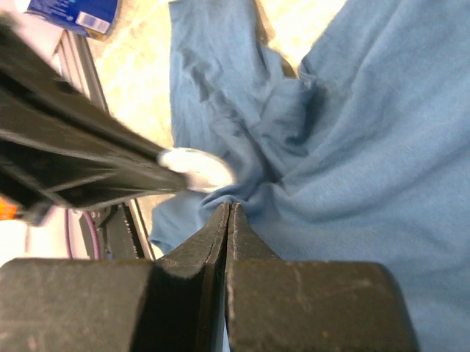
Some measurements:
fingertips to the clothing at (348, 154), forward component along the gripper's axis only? 1.7 inches
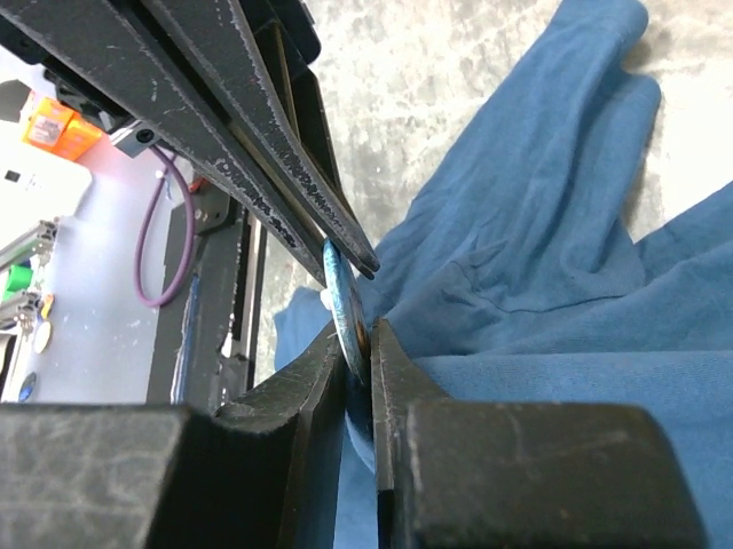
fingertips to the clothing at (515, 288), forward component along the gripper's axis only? 2.0 inches
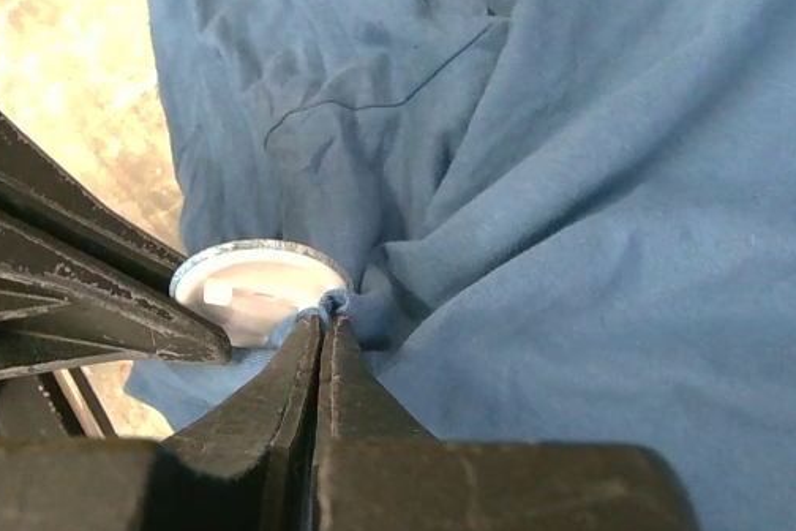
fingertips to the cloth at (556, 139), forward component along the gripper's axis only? 2.3 inches
